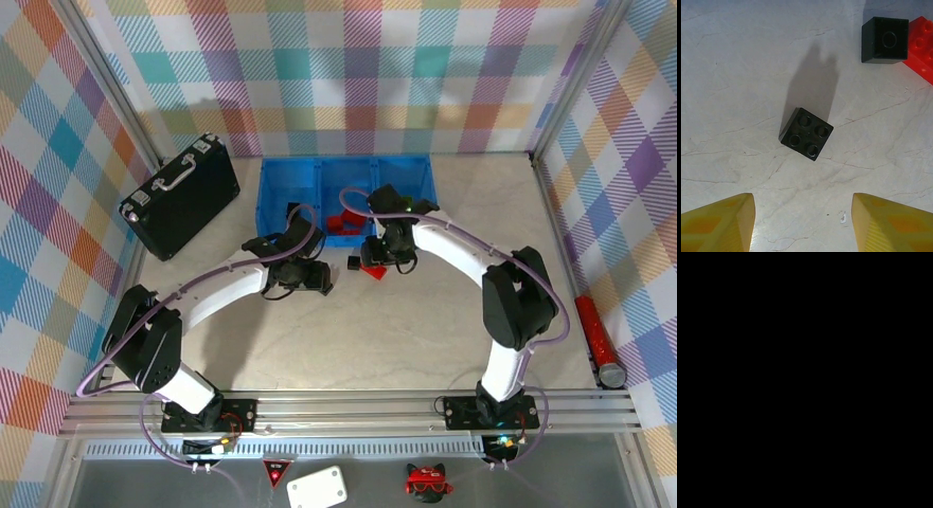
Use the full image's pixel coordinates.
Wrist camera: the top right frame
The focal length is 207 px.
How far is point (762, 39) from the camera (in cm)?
16.4
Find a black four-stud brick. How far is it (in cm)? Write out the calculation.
Position in the image: (805, 134)
Edges: (795, 150), (815, 115)
Span in pixels = sqrt((815 - 795)**2 + (150 - 115)**2) = 40 px
Actual span ~ 3.1 cm
Distance = focal length * actual span / span in pixels = 207 * 3.1 / 40 = 16.0 cm
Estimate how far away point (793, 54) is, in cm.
17.0
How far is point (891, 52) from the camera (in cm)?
16.3
